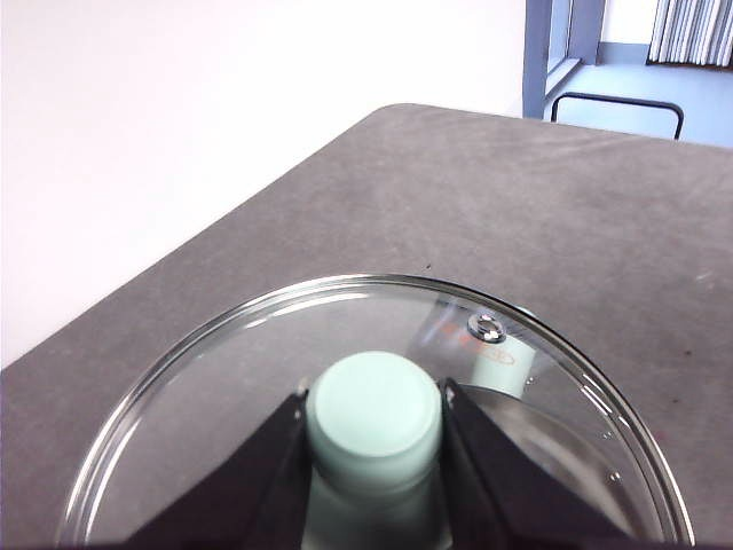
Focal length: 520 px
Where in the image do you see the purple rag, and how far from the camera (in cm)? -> I don't see a purple rag.
At which pixel can you see the knob, and how far away, in cm? -> [375, 416], 10.5 centimetres
Do you have the lid in sight? Write 1 for yes and 0 for no. -> 1
What depth would a depth sensor at the camera report for point [62, 29]? -> Close to 45.8 centimetres.
